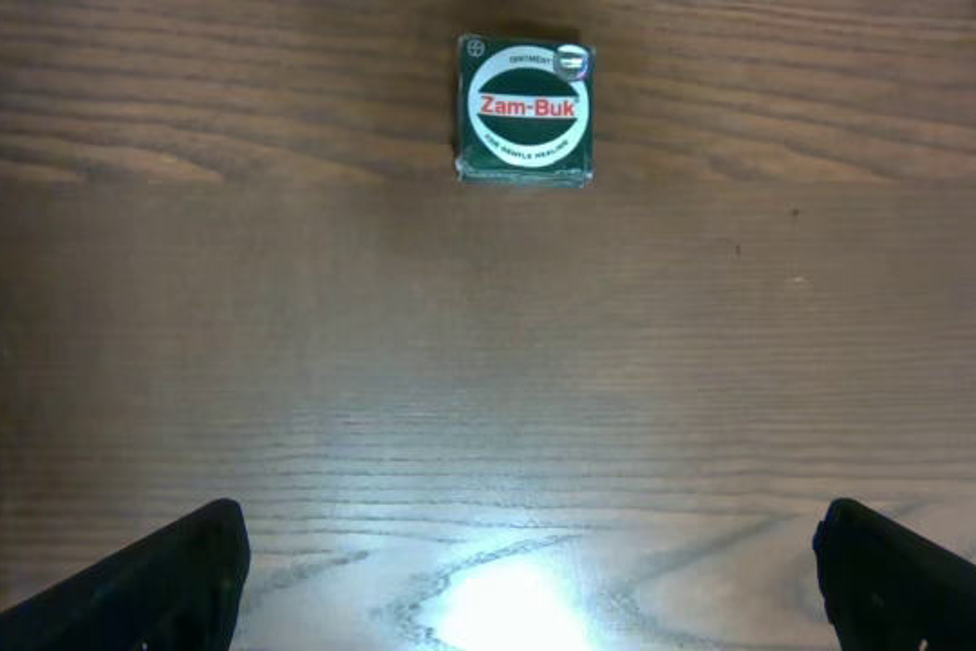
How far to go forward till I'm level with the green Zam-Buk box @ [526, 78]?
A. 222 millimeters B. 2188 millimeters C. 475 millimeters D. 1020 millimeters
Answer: A
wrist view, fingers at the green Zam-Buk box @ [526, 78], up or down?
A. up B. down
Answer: A
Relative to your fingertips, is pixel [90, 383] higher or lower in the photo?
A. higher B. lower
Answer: A
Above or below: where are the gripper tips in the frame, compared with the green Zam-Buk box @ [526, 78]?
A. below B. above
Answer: A
